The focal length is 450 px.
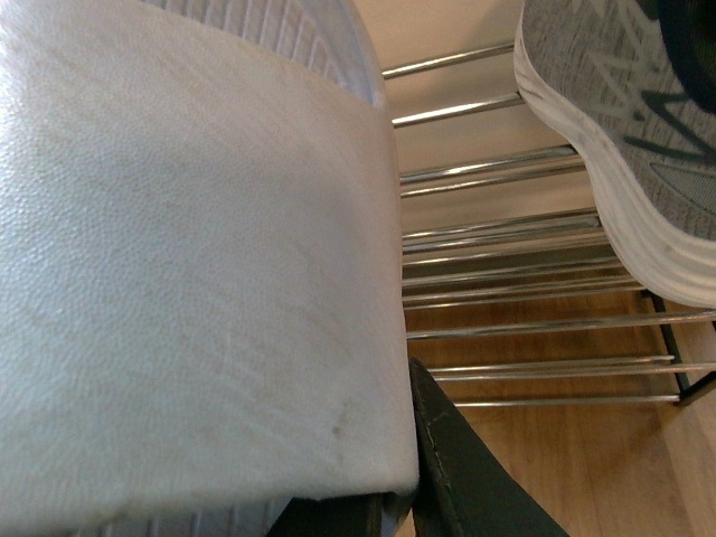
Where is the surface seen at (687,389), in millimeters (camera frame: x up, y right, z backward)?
(-142, 403, -541)

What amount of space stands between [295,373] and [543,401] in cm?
59.0

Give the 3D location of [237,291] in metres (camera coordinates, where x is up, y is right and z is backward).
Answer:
(-0.002, -0.016, -0.060)

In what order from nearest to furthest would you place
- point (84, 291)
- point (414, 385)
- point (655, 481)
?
point (84, 291) < point (414, 385) < point (655, 481)

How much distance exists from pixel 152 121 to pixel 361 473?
5.7 centimetres

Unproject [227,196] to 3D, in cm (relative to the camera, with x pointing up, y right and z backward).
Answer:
(1.1, -1.8, -6.3)

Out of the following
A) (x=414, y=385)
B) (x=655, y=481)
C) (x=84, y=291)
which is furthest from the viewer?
(x=655, y=481)

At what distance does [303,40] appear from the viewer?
0.281 ft

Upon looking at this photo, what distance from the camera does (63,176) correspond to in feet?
0.187

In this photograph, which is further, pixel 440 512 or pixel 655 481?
pixel 655 481

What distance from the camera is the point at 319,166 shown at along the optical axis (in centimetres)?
7.1

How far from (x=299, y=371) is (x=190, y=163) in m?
0.033

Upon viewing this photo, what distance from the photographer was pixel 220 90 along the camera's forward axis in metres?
0.066

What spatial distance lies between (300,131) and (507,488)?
6.2 cm

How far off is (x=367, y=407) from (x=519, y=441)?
1.899 feet

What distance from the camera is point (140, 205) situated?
0.059 m

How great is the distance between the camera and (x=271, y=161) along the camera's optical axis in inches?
2.62

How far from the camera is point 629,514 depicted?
0.495 m

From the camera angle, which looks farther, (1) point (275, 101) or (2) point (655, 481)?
(2) point (655, 481)

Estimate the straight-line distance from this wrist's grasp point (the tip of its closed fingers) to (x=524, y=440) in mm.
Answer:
548

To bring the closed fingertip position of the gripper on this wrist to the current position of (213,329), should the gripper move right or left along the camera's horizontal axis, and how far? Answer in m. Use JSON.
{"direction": "left", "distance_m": 0.027}

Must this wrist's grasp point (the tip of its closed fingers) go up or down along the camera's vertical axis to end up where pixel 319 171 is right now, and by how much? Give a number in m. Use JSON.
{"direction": "up", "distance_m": 0.039}

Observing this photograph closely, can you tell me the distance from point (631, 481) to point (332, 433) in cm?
59.3

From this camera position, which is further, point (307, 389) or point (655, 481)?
point (655, 481)

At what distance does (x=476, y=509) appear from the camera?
5.9cm

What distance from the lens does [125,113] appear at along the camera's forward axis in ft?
0.198

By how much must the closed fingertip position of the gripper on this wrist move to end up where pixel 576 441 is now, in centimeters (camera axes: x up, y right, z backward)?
(-18.6, 26.3, -44.8)
